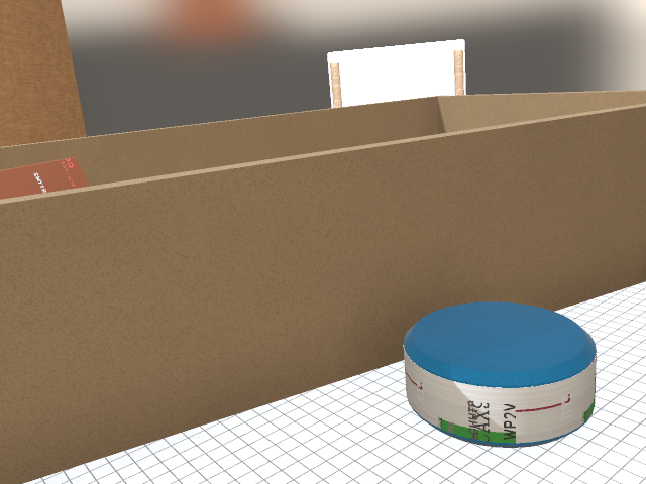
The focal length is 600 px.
Can you estimate how far the spot at [609, 104] is from the can at pixel [501, 373], in m? Reply in plain English.
Answer: The 3D distance between the can at pixel [501, 373] and the spot at [609, 104] comes to 0.403 m.
What distance separates the can at pixel [501, 373] from the camera, in m? Reply in plain English.
Answer: The distance between the lens and the can at pixel [501, 373] is 0.242 m.
Range to the spot at [141, 257], in m? Reply in plain English.
Answer: The distance from the camera to the spot at [141, 257] is 0.259 m.
